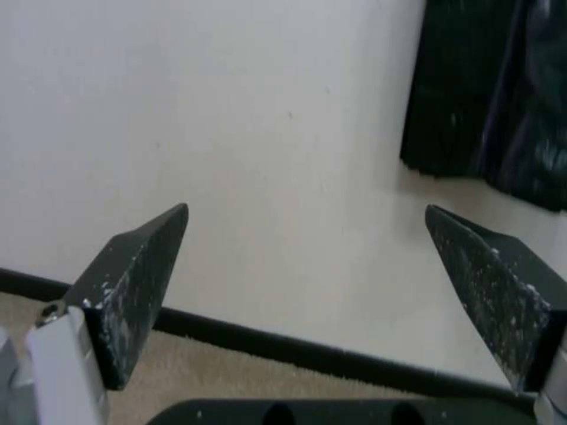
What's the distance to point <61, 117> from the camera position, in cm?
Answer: I'd say 55.8 cm.
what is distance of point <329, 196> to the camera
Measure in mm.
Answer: About 535 mm.
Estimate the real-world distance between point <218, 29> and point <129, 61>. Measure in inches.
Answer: approx 6.8 in
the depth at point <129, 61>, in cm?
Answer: 51.0 cm.
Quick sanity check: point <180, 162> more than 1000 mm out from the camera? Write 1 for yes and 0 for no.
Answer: 0
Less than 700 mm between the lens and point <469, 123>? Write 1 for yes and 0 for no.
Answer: 1
